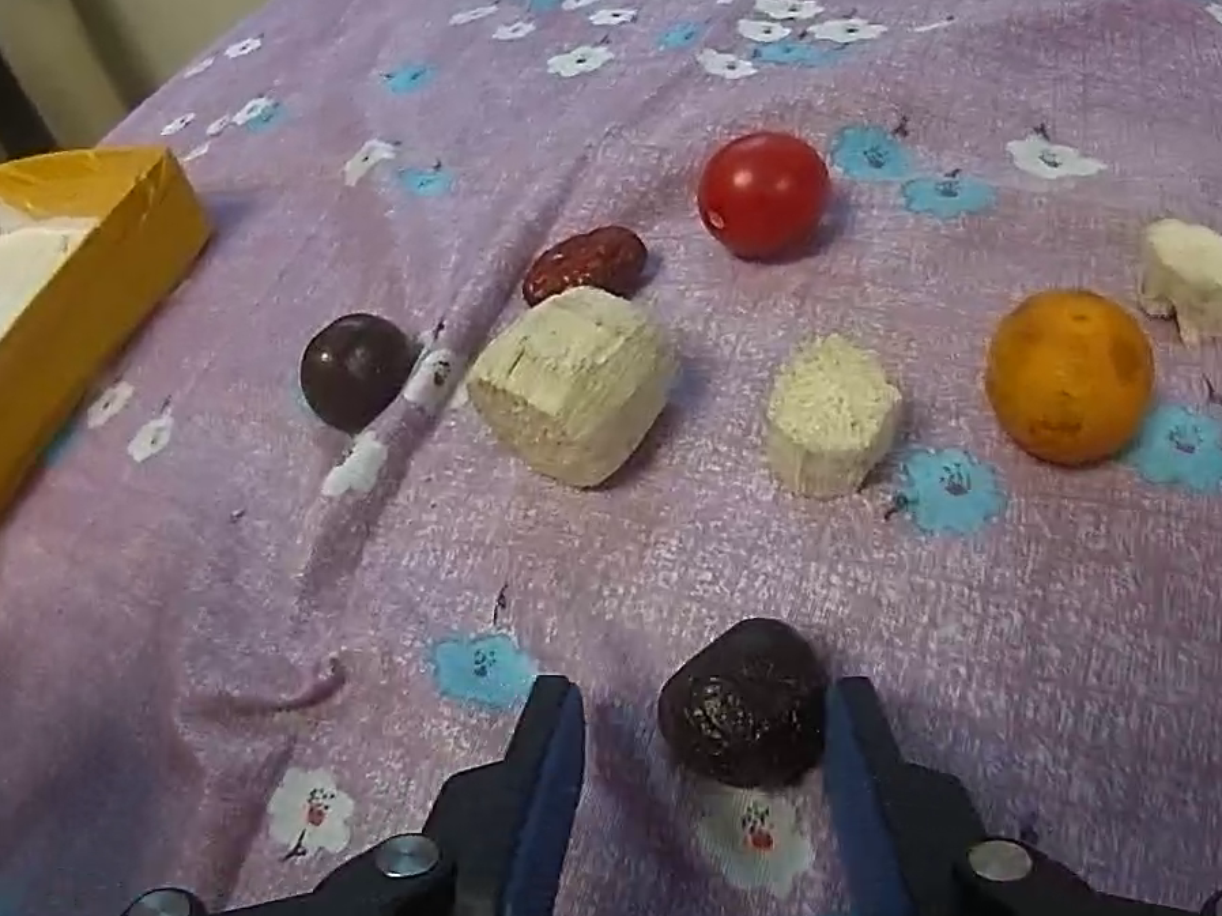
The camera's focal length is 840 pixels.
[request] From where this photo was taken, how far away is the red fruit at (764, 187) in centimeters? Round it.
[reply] about 18 centimeters
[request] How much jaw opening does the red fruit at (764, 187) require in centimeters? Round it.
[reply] about 3 centimeters
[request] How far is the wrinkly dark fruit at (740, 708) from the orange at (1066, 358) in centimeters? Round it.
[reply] about 8 centimeters
